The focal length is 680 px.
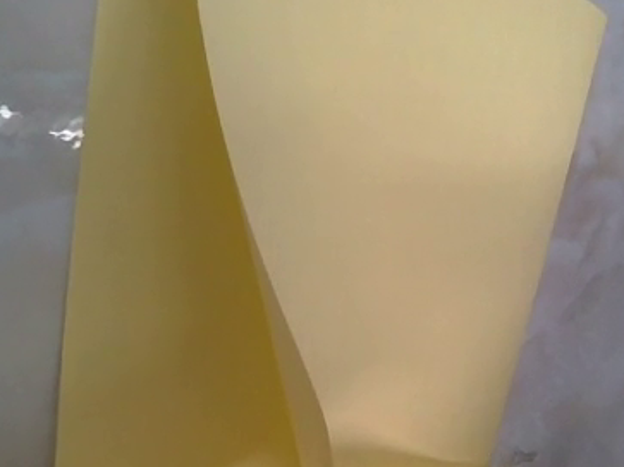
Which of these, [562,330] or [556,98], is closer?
[556,98]

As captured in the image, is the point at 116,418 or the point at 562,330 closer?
the point at 116,418

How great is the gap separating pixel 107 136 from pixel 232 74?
0.76 inches

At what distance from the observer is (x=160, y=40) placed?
87 millimetres

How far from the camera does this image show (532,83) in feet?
0.43

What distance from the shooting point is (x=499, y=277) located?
5.34 inches

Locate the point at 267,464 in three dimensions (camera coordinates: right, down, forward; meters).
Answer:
(-0.007, 0.038, 0.107)

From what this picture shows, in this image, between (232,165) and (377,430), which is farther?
(377,430)

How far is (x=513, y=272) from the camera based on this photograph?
0.454ft

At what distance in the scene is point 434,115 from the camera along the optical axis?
4.59 inches

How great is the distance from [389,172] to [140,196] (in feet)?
0.14

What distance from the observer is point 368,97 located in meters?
0.11

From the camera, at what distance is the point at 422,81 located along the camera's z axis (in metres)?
0.11

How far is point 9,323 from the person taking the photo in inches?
3.26

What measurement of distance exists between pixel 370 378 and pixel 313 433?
15 millimetres

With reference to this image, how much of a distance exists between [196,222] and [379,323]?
40 millimetres

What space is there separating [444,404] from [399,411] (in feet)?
0.04

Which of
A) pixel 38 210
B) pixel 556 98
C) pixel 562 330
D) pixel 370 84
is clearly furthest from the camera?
pixel 562 330

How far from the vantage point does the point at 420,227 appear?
0.391 feet

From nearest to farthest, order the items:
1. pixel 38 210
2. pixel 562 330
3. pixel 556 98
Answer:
pixel 38 210, pixel 556 98, pixel 562 330

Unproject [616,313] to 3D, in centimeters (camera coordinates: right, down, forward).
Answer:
(7.8, 2.0, 16.9)

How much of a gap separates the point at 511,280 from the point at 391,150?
0.04m

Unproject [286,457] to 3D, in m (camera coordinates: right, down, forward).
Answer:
(-0.004, 0.037, 0.109)
